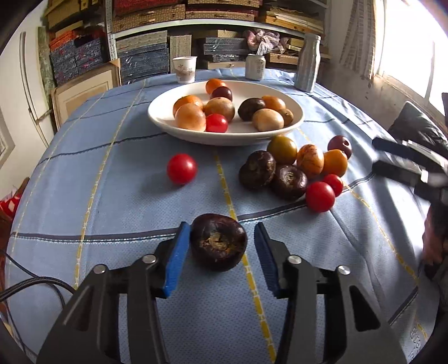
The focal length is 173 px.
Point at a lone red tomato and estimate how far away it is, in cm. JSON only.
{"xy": [182, 168], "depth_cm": 16.1}
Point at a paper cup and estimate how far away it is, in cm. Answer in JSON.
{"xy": [184, 69], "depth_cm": 41.2}
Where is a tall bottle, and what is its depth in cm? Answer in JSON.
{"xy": [307, 63], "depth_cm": 39.3}
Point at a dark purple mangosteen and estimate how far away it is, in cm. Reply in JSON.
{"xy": [218, 242], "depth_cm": 11.2}
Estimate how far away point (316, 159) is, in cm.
16.6
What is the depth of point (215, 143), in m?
0.195
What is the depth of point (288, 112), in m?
0.231
